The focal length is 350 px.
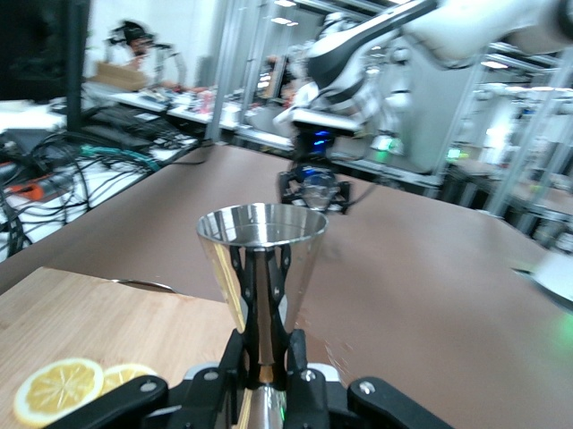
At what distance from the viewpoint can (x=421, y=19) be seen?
0.536 meters

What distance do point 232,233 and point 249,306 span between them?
0.137 ft

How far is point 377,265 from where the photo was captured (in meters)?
0.688

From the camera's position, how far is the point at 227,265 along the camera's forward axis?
11.7 centimetres

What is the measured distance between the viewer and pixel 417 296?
1.999 feet

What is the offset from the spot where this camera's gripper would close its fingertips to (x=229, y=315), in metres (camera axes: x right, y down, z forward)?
(-0.060, 0.052, 0.244)

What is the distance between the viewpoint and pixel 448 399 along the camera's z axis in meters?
0.394

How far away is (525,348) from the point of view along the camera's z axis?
53.9 cm

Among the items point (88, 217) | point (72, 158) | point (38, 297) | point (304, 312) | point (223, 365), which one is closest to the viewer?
point (223, 365)

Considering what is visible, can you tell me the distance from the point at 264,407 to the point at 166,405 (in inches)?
1.60

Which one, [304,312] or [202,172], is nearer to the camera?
[304,312]

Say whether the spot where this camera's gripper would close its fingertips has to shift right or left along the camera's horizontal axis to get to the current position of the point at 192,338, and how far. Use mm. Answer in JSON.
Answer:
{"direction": "left", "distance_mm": 91}

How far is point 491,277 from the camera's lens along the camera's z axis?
782 mm

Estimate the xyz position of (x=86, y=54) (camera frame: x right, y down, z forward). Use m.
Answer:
(-0.487, -0.394, 0.823)

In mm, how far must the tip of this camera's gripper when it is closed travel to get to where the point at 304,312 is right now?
327

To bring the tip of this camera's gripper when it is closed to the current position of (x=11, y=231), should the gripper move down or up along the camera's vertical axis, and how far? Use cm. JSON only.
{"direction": "up", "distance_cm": 4.5}

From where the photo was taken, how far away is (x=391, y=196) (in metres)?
1.297

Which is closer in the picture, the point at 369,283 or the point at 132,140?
the point at 369,283

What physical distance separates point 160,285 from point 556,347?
0.628 m

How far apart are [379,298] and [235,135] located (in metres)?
1.557

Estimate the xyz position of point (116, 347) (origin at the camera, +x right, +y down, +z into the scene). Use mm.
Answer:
(-162, 121, 322)

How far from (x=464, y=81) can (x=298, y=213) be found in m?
2.233

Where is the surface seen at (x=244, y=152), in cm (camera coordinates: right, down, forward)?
(-17.6, -25.8, 135.5)

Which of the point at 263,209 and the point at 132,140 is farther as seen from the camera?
the point at 132,140

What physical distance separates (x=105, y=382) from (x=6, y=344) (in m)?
0.097

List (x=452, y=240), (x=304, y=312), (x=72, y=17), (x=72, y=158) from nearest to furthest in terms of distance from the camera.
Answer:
(x=304, y=312), (x=72, y=158), (x=72, y=17), (x=452, y=240)

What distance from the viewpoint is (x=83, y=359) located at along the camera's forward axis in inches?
11.74
